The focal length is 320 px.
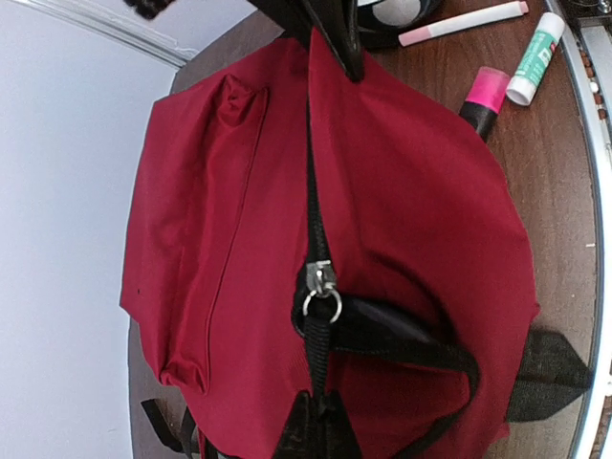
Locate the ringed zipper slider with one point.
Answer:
(321,285)

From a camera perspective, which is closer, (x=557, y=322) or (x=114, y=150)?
(x=557, y=322)

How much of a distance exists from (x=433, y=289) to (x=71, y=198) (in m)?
0.663

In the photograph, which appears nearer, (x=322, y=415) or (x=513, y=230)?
(x=322, y=415)

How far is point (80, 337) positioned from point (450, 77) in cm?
73.1

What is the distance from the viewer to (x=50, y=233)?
48.1 cm

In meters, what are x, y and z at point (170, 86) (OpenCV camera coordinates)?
(-0.351, -0.374, 0.676)

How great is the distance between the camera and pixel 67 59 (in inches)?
18.80

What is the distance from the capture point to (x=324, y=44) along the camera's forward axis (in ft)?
0.425

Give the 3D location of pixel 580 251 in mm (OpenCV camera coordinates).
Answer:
(165, 7, 152)

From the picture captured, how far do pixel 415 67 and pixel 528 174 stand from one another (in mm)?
138

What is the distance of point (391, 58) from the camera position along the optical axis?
0.868ft

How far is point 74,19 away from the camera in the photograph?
467mm

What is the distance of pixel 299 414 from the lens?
7.6 cm

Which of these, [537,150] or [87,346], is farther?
[87,346]

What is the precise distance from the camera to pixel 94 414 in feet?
1.666

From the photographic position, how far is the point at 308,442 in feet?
0.214

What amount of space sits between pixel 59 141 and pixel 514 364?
0.763 m
